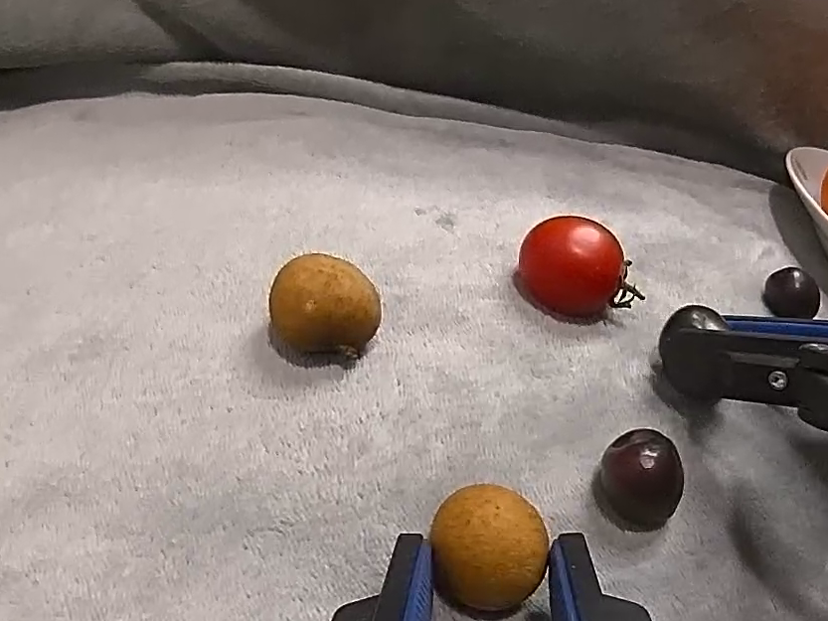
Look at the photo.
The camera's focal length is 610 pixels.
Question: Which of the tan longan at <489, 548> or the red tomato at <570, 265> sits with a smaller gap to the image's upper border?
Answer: the red tomato

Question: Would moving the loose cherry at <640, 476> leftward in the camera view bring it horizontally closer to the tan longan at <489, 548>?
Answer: yes

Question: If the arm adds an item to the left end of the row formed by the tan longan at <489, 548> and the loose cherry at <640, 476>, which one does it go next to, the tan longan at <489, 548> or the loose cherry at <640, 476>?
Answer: the tan longan

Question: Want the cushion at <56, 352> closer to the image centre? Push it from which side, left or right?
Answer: left

